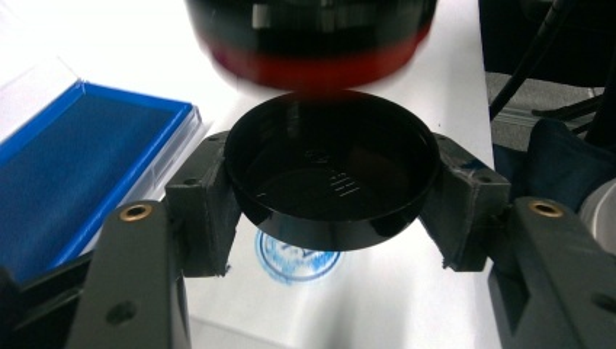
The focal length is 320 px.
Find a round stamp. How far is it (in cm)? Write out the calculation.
Position in the image: (294, 265)
Opposite edges: (256, 252), (329, 272)
Size in pixels = √((329 − 256)² + (272 − 252)²) = 76 px
Actual size ≈ 3.6 cm
Depth = focal length × actual size / size in pixels = 320 × 3.6 / 76 = 15.2 cm
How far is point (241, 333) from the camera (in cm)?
12.9
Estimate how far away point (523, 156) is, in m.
0.303
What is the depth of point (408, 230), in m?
0.158
